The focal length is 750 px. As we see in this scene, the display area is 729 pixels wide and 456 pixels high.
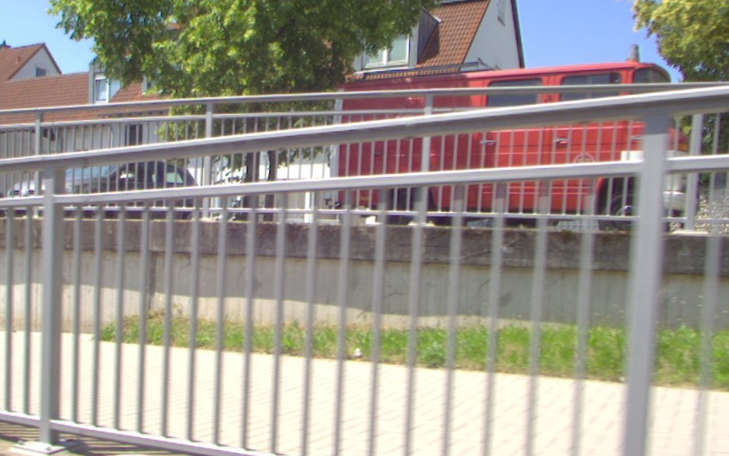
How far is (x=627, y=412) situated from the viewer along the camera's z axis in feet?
15.7

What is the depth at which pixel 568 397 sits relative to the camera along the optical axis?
5231mm

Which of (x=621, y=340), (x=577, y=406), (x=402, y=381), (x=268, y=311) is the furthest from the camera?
(x=268, y=311)

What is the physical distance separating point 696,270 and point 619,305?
0.69 meters

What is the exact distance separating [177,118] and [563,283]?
14.5 feet

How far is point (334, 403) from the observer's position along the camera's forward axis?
4.74 metres

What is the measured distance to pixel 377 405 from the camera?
474 cm

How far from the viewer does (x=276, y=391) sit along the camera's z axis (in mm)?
5124

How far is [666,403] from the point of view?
5.05 metres

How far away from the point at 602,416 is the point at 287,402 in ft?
6.18

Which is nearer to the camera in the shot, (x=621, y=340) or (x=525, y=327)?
(x=621, y=340)

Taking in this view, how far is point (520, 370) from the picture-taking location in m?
6.02

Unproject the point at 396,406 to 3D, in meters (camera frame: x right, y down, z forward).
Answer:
(0.19, 1.09, 4.74)

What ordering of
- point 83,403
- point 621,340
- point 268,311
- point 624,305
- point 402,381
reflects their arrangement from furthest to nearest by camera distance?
point 268,311
point 624,305
point 621,340
point 402,381
point 83,403

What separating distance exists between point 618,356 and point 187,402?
3.36 meters

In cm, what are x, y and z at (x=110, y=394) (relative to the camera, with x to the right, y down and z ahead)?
(-173, 108, 483)

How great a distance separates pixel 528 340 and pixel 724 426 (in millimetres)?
2250

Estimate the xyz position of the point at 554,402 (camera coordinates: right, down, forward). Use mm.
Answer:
(1208, 1085, 4957)

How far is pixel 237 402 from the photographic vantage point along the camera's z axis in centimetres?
469

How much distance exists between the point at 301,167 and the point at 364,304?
22846 mm

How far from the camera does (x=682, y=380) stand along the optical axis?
18.4ft

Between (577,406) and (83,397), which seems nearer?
(83,397)

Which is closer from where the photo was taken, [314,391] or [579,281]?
[314,391]
